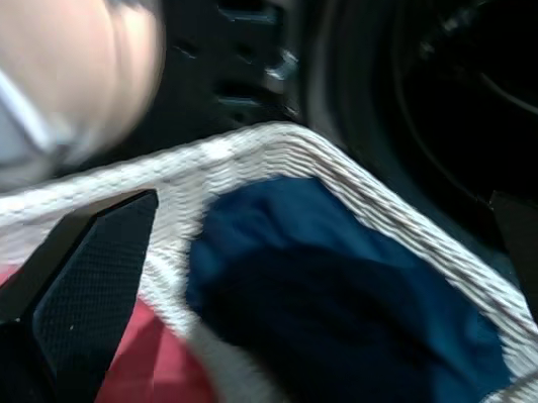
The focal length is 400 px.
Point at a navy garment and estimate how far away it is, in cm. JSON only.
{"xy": [351, 319], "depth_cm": 20.6}
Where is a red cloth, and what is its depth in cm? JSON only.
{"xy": [156, 370], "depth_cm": 18.2}
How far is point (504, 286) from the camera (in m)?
0.25
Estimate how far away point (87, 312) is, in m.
0.07
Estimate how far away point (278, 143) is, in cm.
30.8
